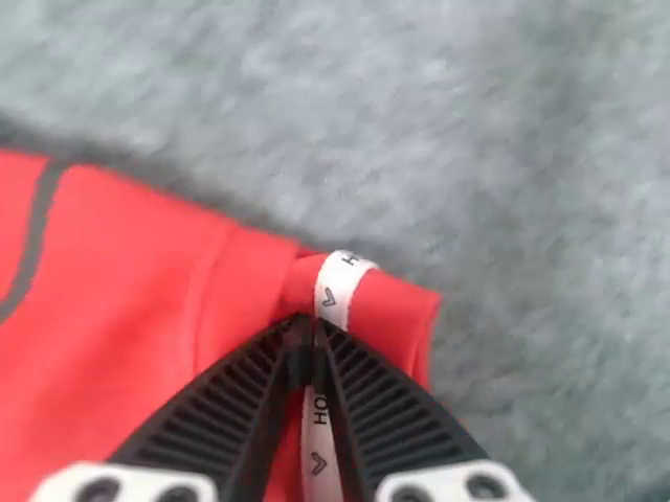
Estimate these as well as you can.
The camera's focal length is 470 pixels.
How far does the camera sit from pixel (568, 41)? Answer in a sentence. Pixel (568, 41) sits about 13.3 centimeters away.
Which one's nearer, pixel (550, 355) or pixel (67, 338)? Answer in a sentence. Pixel (67, 338) is in front.
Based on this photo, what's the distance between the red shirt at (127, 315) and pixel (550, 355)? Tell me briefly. Around 11.6 centimeters, point to point.
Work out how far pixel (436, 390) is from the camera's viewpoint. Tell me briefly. About 13.5 centimeters.
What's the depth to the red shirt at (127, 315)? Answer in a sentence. The depth is 11.1 centimeters.
